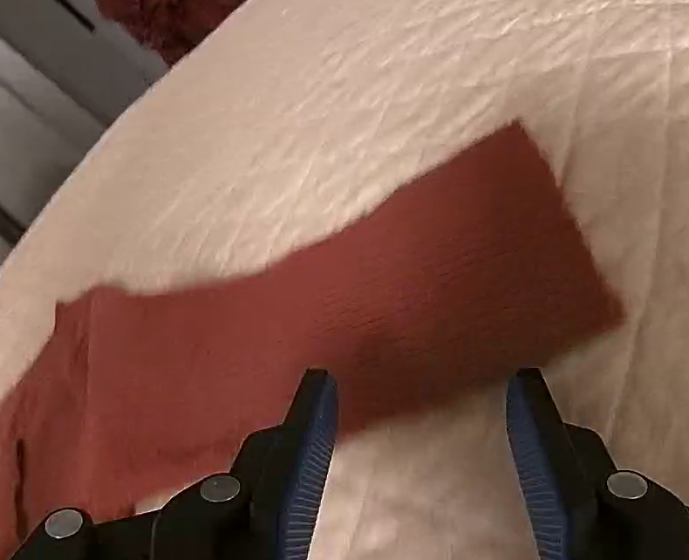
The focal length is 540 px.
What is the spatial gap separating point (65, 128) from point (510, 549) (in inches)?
48.36

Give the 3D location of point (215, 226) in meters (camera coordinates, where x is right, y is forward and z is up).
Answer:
(-0.067, 0.271, 0.027)

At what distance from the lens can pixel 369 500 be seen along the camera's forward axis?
136mm

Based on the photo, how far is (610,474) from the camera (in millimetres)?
75

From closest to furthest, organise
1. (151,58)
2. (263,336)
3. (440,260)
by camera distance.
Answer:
1. (440,260)
2. (263,336)
3. (151,58)

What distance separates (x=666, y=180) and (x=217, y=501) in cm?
12.8

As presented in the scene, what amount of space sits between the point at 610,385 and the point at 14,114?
126.2 centimetres

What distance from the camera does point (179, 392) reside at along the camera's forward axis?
0.610ft

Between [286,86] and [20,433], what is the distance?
302mm

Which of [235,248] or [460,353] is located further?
[235,248]

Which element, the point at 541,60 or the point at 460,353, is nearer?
the point at 460,353

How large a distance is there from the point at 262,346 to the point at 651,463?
126 mm

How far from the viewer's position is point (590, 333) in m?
0.117

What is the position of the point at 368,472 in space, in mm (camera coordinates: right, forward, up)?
(6, 141, -53)

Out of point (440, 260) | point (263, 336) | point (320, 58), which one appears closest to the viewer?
point (440, 260)

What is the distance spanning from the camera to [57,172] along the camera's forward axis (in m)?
1.115

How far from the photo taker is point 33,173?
110.1 cm

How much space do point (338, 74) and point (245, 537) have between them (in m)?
0.245

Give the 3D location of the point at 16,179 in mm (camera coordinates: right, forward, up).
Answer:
(-796, 1097, 223)

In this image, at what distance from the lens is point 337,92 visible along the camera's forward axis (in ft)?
0.855

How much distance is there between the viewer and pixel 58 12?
116.4 centimetres

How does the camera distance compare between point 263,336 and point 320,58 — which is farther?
point 320,58

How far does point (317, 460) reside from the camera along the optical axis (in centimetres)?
10.0
